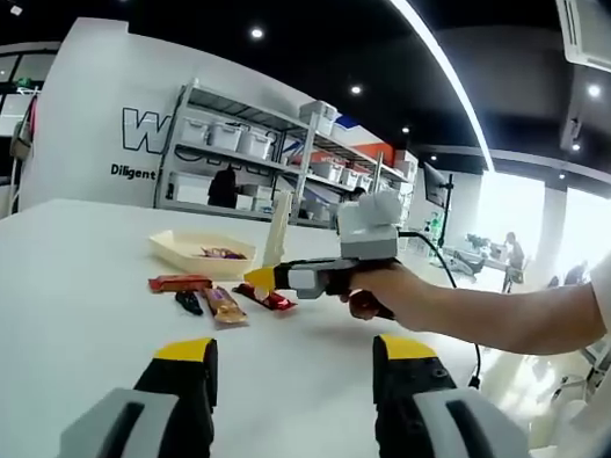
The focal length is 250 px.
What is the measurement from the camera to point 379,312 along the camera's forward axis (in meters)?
0.275

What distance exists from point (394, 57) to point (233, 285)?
315.1 centimetres

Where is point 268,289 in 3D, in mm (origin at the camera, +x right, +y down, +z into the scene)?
(-44, 72, 286)

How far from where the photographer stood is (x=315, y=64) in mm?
2729

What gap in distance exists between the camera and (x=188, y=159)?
7.940ft

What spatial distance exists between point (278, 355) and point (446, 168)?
5.769m

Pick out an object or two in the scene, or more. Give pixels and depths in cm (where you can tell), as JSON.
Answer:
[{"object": "red wrapped bar", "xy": [269, 298], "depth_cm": 30.6}, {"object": "tan bar", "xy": [224, 305], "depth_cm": 24.8}, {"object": "white table", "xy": [34, 302]}, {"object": "cream hexagonal container", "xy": [199, 245]}, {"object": "small dark packet", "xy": [190, 302], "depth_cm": 24.4}]

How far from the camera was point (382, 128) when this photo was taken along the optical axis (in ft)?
13.800

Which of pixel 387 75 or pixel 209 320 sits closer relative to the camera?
pixel 209 320

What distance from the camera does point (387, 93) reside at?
3.201 meters

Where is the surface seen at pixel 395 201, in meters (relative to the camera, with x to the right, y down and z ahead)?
(0.097, -0.030, 0.250)

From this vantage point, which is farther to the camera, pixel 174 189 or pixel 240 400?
pixel 174 189

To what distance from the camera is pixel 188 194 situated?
6.800 ft

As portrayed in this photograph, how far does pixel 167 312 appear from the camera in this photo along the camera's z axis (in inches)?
8.74

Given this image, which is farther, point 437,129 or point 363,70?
point 437,129

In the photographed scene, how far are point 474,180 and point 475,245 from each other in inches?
87.45

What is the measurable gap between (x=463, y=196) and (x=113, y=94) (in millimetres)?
6139

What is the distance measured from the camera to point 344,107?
12.225 feet
